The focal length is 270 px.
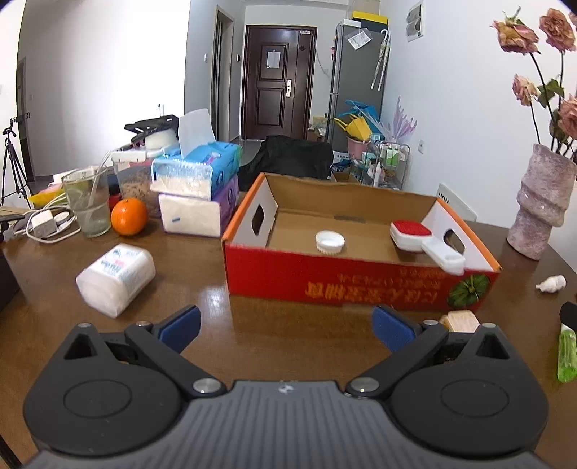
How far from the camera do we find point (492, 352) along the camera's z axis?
71 millimetres

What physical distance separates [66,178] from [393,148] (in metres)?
1.794

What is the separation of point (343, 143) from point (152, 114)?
6.546 ft

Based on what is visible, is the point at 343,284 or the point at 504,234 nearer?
the point at 343,284

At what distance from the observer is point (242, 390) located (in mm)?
56

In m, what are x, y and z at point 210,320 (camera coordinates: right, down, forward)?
(-0.078, 0.081, 0.257)

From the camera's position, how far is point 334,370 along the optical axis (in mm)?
218

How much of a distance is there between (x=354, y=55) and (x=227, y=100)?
195.3cm

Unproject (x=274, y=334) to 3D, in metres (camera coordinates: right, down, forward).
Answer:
(-0.013, 0.091, 0.251)

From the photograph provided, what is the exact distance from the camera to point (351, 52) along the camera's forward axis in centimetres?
220.7

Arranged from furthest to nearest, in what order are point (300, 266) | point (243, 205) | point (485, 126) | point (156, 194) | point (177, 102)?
point (177, 102)
point (485, 126)
point (156, 194)
point (243, 205)
point (300, 266)

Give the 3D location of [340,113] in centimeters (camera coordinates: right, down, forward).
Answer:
(54.3, -131.0, 252.8)

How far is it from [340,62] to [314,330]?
2.841 metres

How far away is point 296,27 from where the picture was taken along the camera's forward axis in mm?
3319

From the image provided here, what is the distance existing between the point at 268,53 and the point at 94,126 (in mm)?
2881

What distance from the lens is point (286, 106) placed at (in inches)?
159.68

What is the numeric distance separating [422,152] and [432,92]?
1.364 feet

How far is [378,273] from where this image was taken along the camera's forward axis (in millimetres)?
255

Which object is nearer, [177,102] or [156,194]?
[156,194]

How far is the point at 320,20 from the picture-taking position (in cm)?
319.6

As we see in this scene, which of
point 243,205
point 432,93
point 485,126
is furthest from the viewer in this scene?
point 432,93

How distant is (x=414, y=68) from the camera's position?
1.592 metres

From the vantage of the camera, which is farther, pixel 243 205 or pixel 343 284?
pixel 243 205
